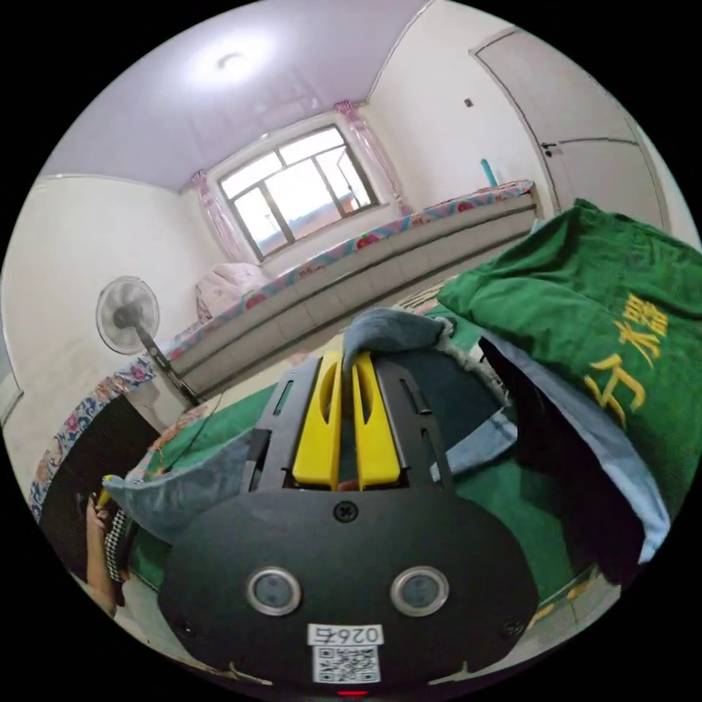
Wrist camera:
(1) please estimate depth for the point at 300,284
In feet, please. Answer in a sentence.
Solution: That's 5.0 ft.
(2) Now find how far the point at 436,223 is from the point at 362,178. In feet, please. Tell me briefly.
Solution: Around 9.2 ft.
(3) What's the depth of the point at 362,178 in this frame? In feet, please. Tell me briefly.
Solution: 9.9 ft.
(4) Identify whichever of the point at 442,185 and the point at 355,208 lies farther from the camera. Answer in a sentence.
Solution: The point at 355,208 is further away.
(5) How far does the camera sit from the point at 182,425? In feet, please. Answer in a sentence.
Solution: I'd say 3.6 ft.
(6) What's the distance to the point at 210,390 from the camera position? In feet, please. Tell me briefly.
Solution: 5.7 ft.
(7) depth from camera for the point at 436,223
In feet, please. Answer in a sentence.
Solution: It's about 4.7 ft away.
